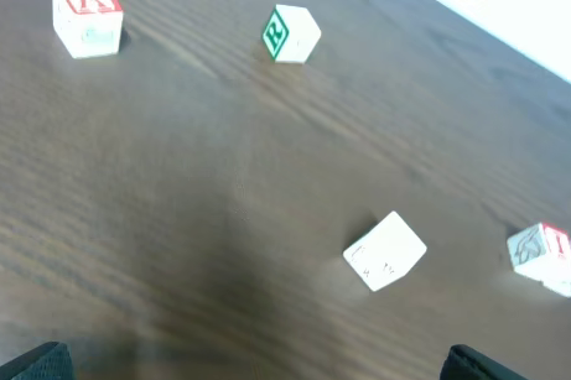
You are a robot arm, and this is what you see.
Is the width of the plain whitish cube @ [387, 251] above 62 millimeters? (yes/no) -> no
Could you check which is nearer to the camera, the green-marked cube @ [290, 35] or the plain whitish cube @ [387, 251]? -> plain whitish cube
